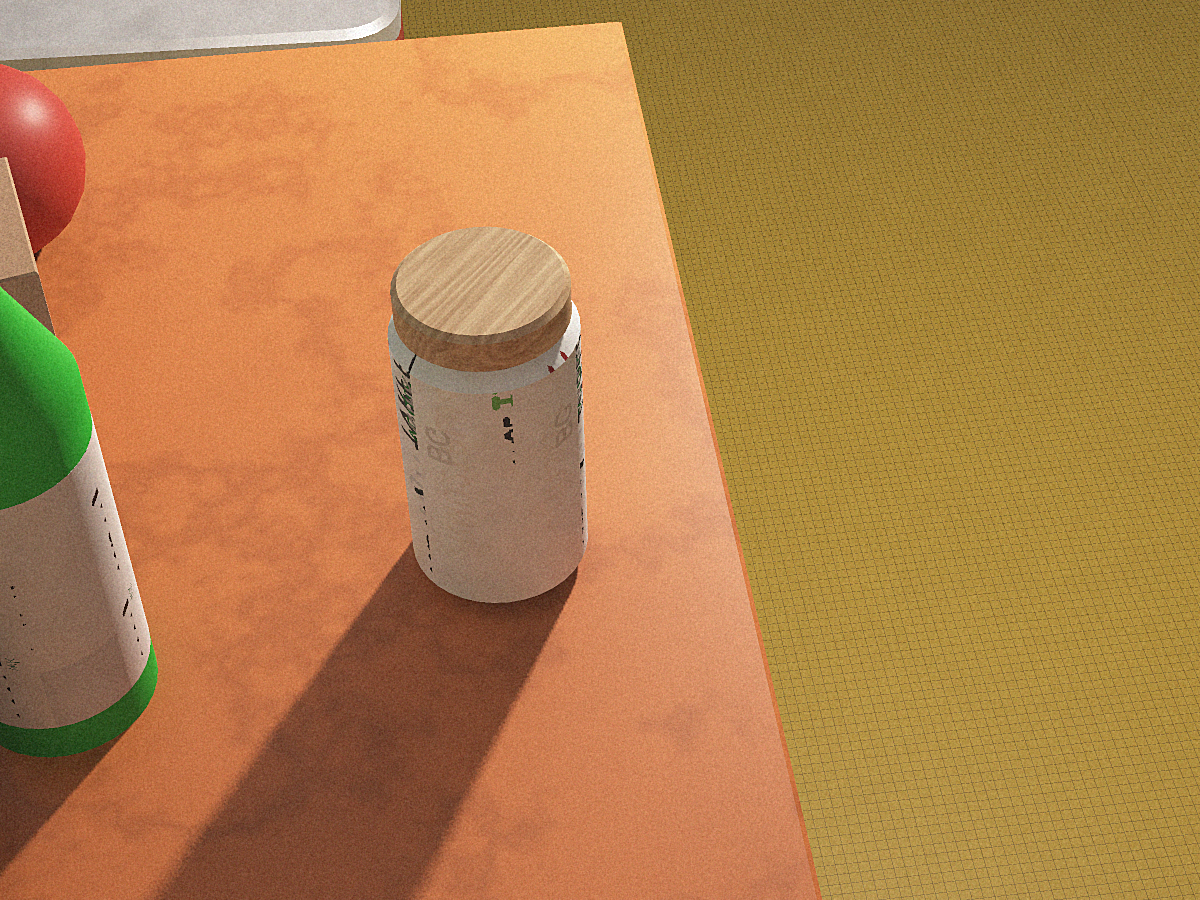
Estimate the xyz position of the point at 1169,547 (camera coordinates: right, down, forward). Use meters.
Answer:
(0.495, 0.085, 1.797)

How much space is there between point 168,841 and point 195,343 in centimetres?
23.4

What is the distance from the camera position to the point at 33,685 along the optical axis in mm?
641

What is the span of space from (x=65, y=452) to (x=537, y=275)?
0.501 ft

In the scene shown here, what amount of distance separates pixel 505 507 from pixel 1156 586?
121.2 centimetres

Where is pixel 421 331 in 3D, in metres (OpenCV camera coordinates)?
(-0.054, -0.036, 0.626)

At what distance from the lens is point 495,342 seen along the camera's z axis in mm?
622

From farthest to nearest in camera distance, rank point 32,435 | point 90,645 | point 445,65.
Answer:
point 445,65, point 90,645, point 32,435

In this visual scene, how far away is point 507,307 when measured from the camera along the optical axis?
63.1 cm

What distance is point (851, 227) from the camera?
212.0 centimetres

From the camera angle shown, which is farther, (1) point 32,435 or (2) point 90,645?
(2) point 90,645

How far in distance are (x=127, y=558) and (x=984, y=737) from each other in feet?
3.679

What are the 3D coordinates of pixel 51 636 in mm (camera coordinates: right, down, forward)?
(-167, 57, 628)

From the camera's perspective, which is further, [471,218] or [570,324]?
[471,218]

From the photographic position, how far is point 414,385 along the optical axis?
0.642 meters

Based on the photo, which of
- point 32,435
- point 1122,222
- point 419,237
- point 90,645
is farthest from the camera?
point 1122,222

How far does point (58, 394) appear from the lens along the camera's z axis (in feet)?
1.921

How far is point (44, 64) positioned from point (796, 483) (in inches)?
29.16

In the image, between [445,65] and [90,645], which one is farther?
[445,65]

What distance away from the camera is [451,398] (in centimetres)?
63.6

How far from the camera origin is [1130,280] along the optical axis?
80.78 inches

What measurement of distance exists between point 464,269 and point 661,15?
5.975ft

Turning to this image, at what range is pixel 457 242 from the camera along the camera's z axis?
0.654 m
